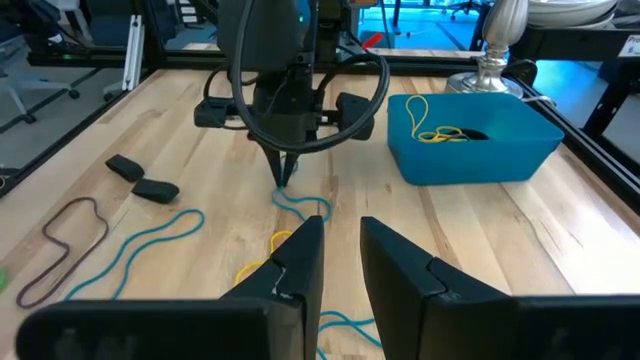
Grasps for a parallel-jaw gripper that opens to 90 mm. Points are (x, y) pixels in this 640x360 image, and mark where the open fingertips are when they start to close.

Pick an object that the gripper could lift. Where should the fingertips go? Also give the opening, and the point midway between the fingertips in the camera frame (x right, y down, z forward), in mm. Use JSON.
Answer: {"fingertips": [[146, 211], [174, 181]], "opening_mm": 52, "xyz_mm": [-179, 20, 370]}

